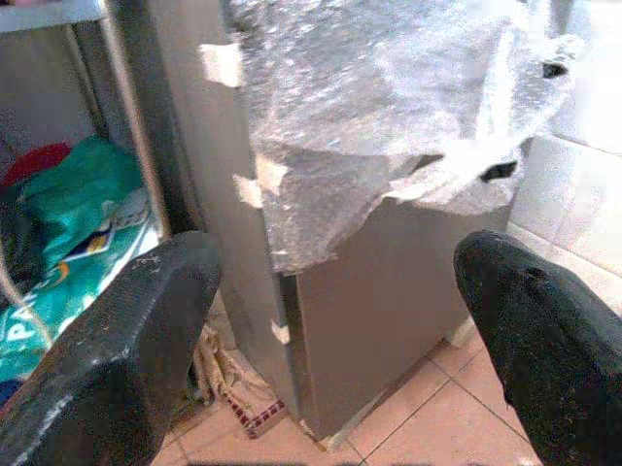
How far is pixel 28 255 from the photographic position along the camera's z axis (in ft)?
1.701

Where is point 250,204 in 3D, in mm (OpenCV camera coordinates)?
(-74, -35, 455)

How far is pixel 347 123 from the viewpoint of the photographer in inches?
13.69

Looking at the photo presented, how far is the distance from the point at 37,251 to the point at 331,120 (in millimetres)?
453

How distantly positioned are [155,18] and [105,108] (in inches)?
14.41

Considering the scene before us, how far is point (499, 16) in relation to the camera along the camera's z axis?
0.345m

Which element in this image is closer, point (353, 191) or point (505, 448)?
point (353, 191)

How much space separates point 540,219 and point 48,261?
90.9 cm

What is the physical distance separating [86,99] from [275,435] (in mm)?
768

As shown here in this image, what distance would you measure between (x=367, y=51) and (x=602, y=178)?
623 millimetres

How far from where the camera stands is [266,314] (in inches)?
24.45

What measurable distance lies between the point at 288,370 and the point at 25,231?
1.456ft

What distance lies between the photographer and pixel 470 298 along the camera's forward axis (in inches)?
3.72

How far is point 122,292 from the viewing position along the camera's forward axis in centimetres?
6.8

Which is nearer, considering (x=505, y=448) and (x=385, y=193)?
(x=385, y=193)

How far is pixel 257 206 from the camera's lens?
17.49 inches

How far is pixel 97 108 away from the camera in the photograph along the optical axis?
0.733m

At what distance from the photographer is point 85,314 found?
65 millimetres

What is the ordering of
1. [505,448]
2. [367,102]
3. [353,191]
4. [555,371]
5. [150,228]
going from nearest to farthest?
[555,371]
[367,102]
[353,191]
[150,228]
[505,448]

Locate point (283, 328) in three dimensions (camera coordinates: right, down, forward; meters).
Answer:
(-0.046, 0.141, 0.593)

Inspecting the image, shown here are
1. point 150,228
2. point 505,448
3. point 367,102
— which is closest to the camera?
point 367,102

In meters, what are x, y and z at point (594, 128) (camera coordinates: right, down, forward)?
(0.495, -0.189, 0.690)
